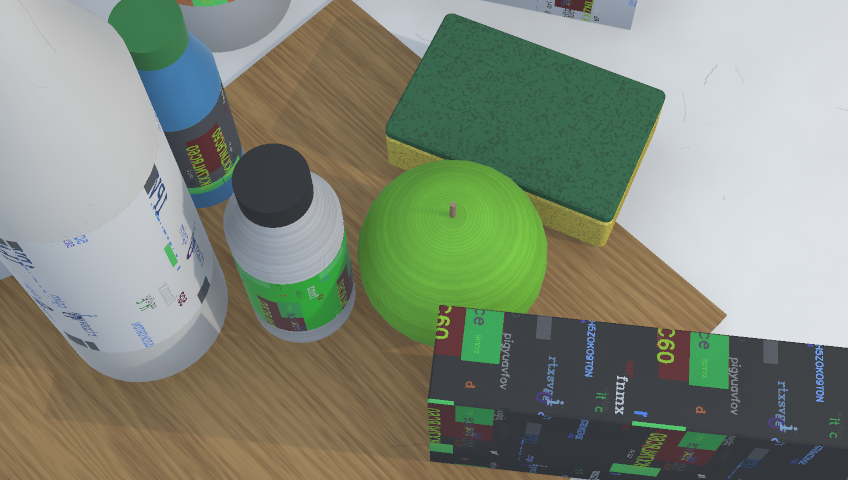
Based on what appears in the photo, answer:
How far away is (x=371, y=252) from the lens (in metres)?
0.509

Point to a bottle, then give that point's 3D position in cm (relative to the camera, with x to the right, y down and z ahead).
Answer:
[183,95], at (-10.0, -6.0, 50.3)

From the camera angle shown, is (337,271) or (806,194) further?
(806,194)

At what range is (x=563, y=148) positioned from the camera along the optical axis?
55.8 cm

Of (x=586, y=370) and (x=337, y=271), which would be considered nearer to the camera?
(x=586, y=370)

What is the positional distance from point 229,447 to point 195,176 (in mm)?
124

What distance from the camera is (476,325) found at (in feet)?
1.521

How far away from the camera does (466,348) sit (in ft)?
1.508

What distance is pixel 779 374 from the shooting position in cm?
45.3

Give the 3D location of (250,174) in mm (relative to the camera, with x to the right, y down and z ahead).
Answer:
(-66, -25, 461)

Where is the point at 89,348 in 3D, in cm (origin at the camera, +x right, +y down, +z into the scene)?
(-14.2, 4.6, 51.3)

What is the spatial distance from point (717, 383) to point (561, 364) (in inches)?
2.30

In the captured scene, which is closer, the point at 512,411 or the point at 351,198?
the point at 512,411

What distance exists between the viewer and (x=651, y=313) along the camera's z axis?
1.832 feet

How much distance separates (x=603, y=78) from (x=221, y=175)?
0.611ft

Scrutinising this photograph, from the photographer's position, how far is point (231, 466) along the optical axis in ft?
1.744

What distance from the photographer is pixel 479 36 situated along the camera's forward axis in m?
0.585

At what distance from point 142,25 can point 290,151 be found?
0.082 meters
